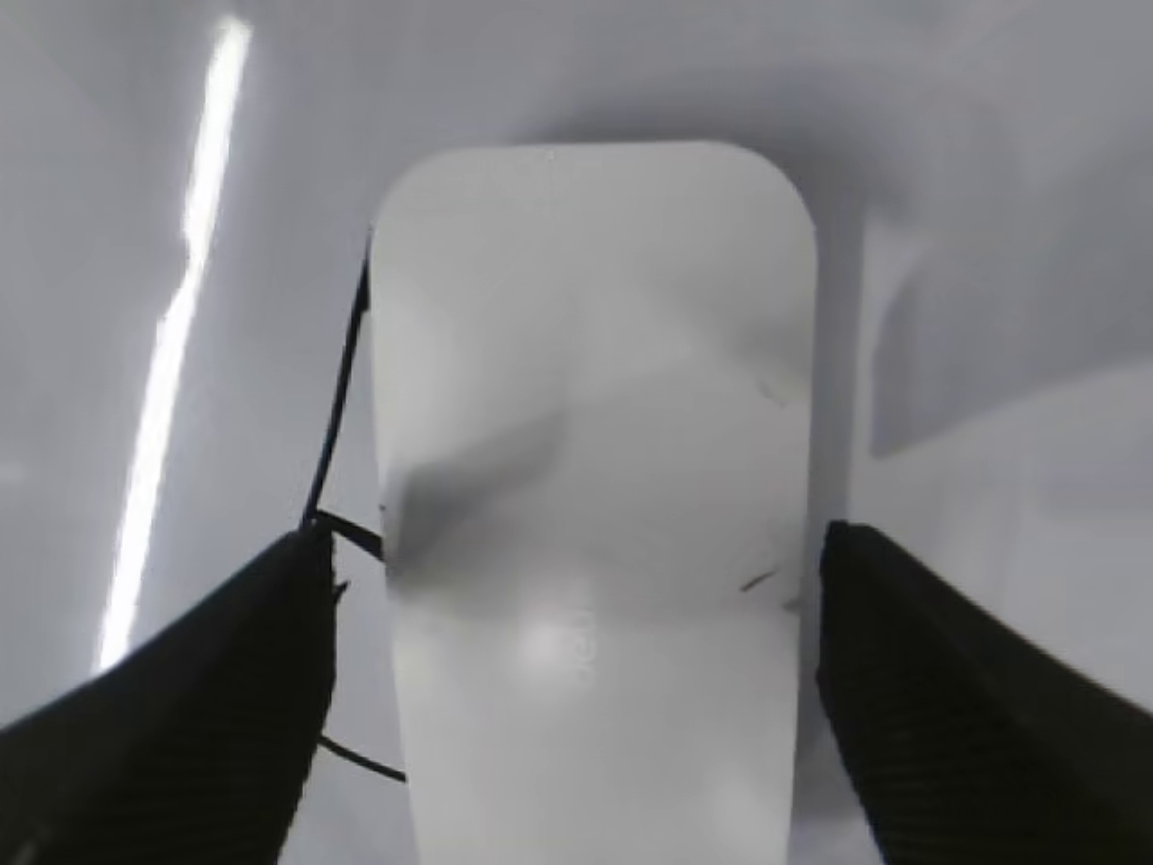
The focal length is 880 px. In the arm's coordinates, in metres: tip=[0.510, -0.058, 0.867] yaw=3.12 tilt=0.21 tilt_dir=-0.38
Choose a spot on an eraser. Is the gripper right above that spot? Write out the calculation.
Eraser: pixel (586, 489)
Where the gripper would land: (575, 574)
Error right in the image ≈ 0.001 m
Error up in the image ≈ 0.012 m
Image right, in the arm's axes = (cos(yaw), sin(yaw)) = (cos(3.12), sin(3.12)) = (-1.000, 0.022)
Image up, in the arm's axes = (-sin(yaw), cos(yaw)) = (-0.022, -1.000)
Move = error right * image right + error up * image up = 0.001 * (-1.000, 0.022) + 0.012 * (-0.022, -1.000) = (-0.001, -0.012) m
Target = tip + move = (0.510, -0.058) + (-0.001, -0.012) = (0.509, -0.070) m
Length of the move = sqrt((-0.001)^2 + (-0.012)^2) = 0.012 m
Lined up (within 0.02 m)? 0.012 < 0.02, so yes
